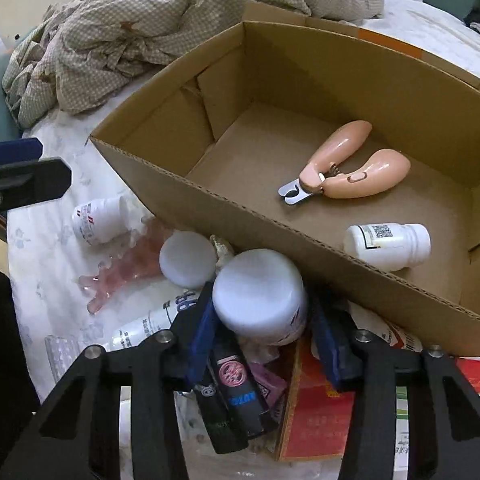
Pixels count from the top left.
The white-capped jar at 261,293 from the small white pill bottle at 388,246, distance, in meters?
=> ~0.095 meters
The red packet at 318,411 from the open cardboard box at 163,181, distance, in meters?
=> ~0.141 meters
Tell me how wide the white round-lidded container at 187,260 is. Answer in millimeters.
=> ~32 millimeters
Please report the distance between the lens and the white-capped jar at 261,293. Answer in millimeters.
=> ~94 millimeters
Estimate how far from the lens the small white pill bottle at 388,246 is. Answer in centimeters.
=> ~14.3 centimeters
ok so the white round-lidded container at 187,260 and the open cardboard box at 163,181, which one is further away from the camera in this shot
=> The white round-lidded container
